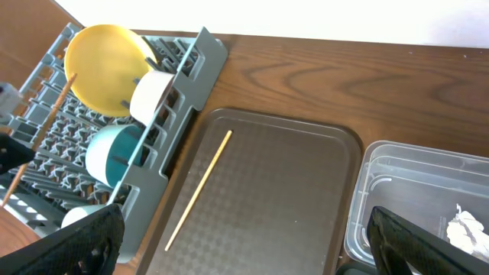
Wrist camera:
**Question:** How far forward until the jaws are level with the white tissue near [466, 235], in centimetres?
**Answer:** 14.3 centimetres

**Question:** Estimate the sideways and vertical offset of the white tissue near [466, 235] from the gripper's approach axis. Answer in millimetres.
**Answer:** right by 260 millimetres, down by 153 millimetres

